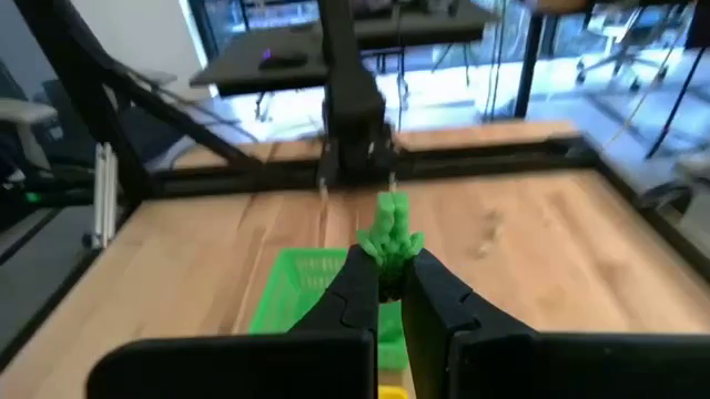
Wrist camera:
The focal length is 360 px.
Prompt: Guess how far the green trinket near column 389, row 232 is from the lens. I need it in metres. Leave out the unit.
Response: 0.10

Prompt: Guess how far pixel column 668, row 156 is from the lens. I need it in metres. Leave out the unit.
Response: 2.10

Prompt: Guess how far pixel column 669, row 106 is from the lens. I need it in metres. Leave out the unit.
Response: 2.60

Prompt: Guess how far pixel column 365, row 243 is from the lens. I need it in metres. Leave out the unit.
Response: 0.10

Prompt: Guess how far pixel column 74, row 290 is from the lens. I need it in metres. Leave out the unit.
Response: 0.44

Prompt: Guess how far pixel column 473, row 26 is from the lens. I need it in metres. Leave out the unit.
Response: 0.83

